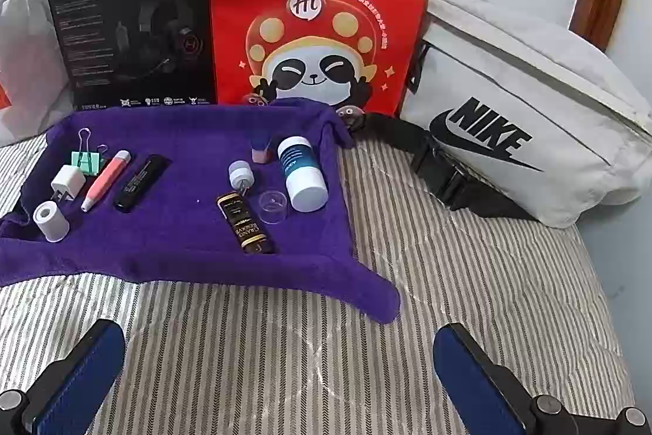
<question>open gripper how much for the white bottle located at (302, 172) (inches)?</question>
<answer>approx. 1.3 inches</answer>
<question>How far apart are the dark battery located at (247, 226) and the purple towel located at (178, 230) in real space, point to point (inches)?</question>
<answer>approx. 2.6 inches</answer>
